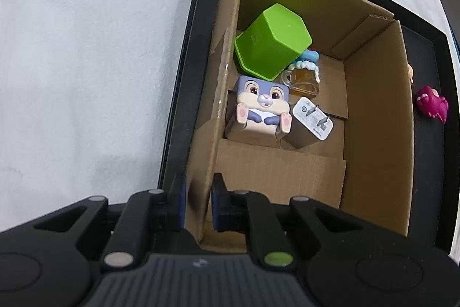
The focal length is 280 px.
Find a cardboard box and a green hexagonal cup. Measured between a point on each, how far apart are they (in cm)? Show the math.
Cardboard box: at (360, 171), depth ≈ 21.4 cm
Green hexagonal cup: at (276, 37), depth ≈ 19.8 cm
Offset across the image ≈ 13.9 cm
Depth offset = 21.4 - 19.8 = 1.6 cm
Total distance = √(offset across the image² + depth offset²) = √(13.9² + 1.6²) = 14.0 cm
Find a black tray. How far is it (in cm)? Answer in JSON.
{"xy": [425, 52], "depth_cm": 32.1}
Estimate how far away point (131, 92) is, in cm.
24.1
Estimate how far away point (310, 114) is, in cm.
19.8
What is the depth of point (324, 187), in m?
0.228
